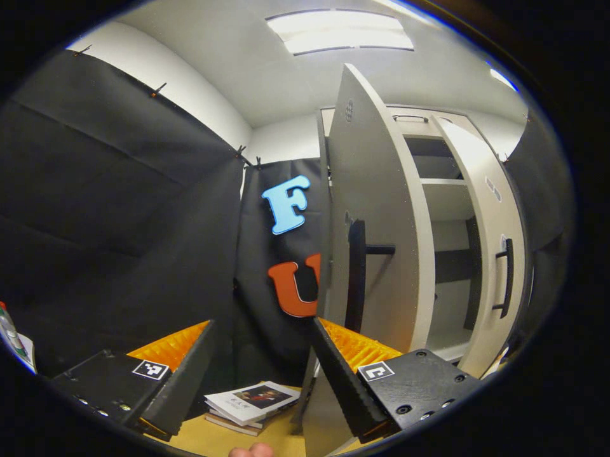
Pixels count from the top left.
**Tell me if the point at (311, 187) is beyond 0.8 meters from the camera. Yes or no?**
Yes

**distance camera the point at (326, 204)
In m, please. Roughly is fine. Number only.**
0.42

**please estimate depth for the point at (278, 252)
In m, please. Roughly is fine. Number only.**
1.05

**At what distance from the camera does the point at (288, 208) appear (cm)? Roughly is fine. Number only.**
111

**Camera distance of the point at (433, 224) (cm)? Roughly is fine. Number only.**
58

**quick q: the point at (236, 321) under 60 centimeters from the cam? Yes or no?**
No

